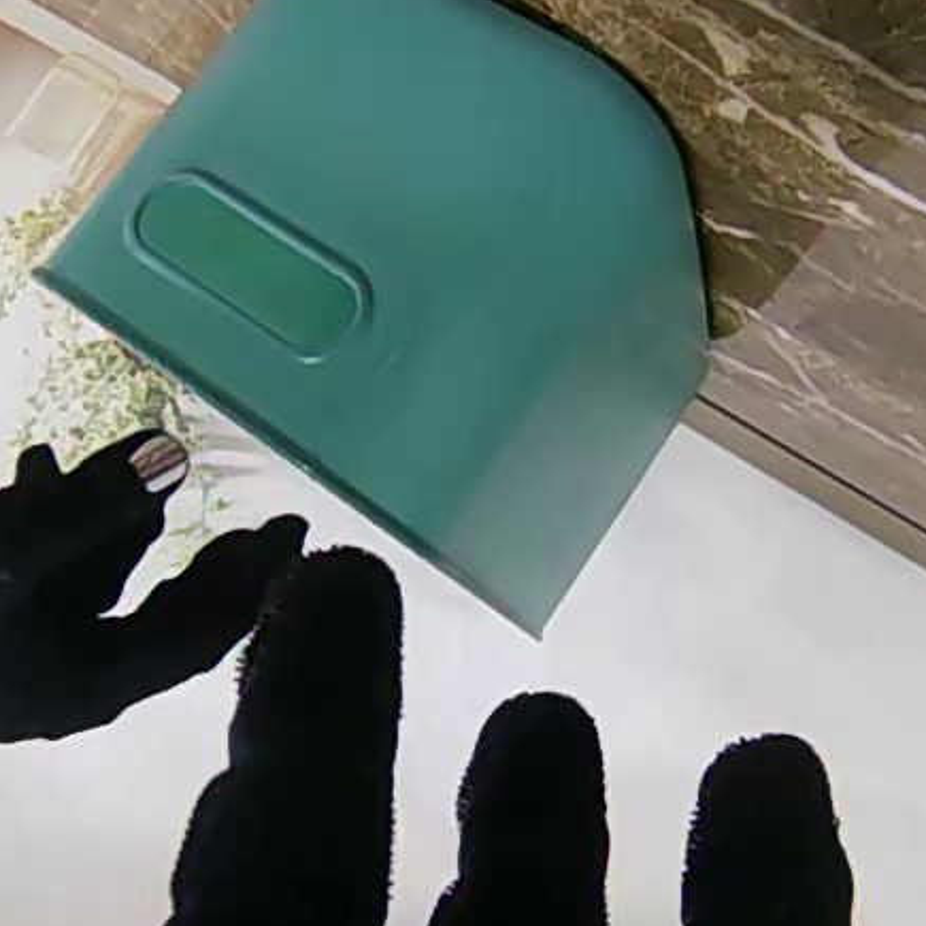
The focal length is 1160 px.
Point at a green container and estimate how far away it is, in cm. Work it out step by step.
Pixel: (382, 243)
Edge pixels: (286, 453), (576, 48)
Span in the image = √((576 − 286)² + (453 − 48)²) = 498 px
Physical span ≈ 14.1 cm
Distance from the camera = focal length × physical span ÷ span in the image = 1160 × 14.1 ÷ 498 = 32.8 cm
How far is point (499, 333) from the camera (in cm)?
32.8
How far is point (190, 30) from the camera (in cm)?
59.7
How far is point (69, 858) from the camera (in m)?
0.754
